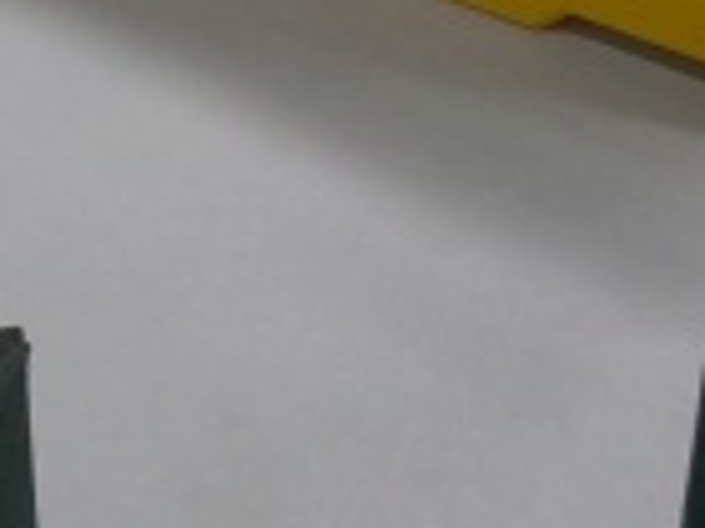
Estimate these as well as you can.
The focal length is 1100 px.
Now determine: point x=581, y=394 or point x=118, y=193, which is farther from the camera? Point x=118, y=193, it's more distant.
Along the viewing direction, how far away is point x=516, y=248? Estimated at 0.232 m.
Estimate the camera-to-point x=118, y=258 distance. Close to 0.237 m.
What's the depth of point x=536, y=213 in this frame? It's 0.240 m away.
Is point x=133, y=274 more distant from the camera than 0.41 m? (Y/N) N
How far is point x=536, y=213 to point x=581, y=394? Approximately 0.050 m.
